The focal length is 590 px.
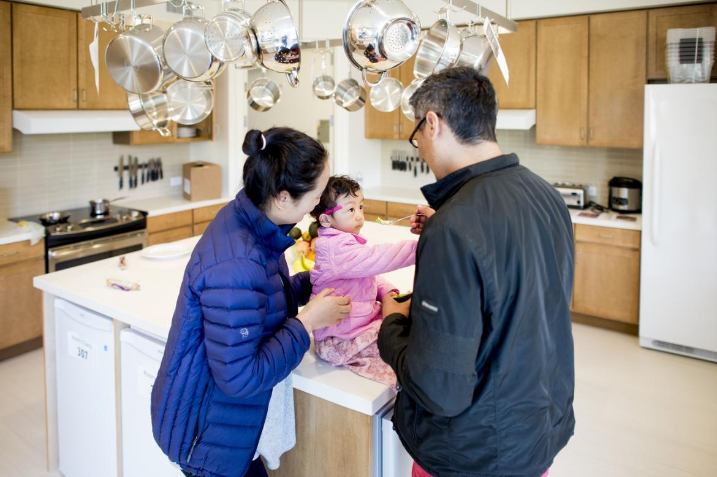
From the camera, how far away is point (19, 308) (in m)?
4.05

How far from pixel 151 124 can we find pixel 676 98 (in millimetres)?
3333

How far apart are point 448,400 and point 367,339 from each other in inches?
23.9

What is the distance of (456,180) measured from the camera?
136 cm

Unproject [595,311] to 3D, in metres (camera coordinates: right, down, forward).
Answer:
(1.86, 0.57, 4.63)

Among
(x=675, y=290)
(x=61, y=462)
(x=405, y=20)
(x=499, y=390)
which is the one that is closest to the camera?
(x=499, y=390)

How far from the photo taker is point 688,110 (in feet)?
12.9

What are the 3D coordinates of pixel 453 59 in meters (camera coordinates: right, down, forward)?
(0.36, -0.68, 2.24)

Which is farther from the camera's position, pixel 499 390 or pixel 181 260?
pixel 181 260

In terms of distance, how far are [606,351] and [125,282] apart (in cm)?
335

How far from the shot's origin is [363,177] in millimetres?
6066

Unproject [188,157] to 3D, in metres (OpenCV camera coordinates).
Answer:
(-1.70, -0.81, 5.91)

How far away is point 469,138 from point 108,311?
1.66 m

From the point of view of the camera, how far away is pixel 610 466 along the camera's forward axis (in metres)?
2.92

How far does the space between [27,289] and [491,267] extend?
3.83 m

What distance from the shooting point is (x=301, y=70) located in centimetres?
618

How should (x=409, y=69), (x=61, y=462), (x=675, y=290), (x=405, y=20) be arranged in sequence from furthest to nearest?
1. (x=409, y=69)
2. (x=675, y=290)
3. (x=61, y=462)
4. (x=405, y=20)

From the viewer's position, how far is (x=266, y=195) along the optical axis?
1.54 meters

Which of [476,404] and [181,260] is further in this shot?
[181,260]

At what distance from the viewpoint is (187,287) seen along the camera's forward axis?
150 centimetres

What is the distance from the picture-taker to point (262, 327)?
1492 mm

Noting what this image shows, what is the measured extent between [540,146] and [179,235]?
3277 millimetres

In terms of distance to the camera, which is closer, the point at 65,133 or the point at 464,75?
the point at 464,75
